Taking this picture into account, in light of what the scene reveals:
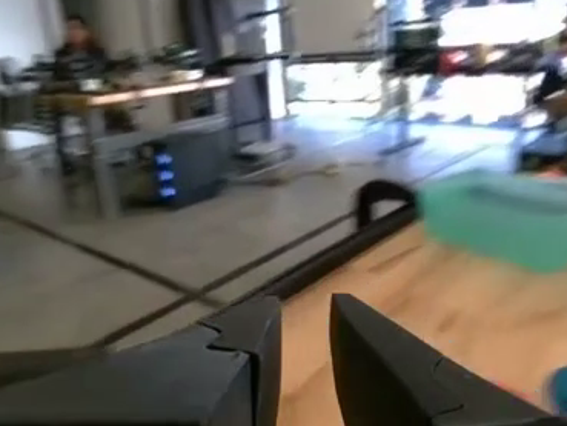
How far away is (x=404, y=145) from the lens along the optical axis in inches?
180.44

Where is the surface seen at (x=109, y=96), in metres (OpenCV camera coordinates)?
(-1.122, -0.751, 3.175)

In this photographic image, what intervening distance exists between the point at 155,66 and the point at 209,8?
2.615 feet

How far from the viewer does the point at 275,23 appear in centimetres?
444.2

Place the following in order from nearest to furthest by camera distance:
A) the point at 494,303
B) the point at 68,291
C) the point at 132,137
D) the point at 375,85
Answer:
the point at 494,303 < the point at 68,291 < the point at 132,137 < the point at 375,85

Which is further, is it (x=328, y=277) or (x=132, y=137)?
(x=132, y=137)

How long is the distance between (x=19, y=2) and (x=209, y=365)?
4946 mm

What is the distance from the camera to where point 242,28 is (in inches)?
168.01

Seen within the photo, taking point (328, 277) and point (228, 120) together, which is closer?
point (328, 277)

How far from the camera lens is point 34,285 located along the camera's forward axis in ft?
8.27

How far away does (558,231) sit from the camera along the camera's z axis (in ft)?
1.68

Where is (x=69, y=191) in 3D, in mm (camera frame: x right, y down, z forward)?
(-1805, -181, 4110)

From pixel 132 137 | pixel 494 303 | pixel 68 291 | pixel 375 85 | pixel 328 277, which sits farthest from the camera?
pixel 375 85

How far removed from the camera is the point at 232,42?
4.22 meters

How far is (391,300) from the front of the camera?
1.636ft

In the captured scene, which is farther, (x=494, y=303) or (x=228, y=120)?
(x=228, y=120)

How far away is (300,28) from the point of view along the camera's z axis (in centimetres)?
469.5

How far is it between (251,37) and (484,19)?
1858 millimetres

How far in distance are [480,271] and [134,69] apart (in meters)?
3.42

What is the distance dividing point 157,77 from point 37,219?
1.36 meters

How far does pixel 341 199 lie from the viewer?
350.3 centimetres

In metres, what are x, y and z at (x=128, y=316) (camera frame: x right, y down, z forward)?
(-0.697, 0.462, 2.180)

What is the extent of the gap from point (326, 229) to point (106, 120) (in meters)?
1.71
